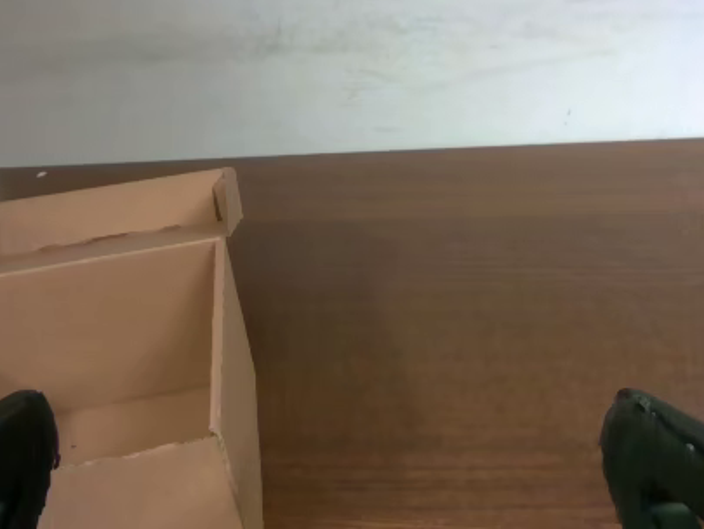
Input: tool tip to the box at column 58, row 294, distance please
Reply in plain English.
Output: Distance from the claw tips to the box at column 58, row 294 is estimated at 25.1 centimeters.
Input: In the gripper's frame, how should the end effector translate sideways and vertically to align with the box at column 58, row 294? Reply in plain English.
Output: The sideways and vertical offset from the gripper's axis to the box at column 58, row 294 is 14.7 centimeters to the left and 9.6 centimeters down.
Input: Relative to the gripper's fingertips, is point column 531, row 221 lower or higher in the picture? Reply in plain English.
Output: In the picture, point column 531, row 221 appears higher than the gripper's fingertips.
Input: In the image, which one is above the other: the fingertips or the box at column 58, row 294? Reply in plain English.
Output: The box at column 58, row 294 appears above the fingertips in the image.
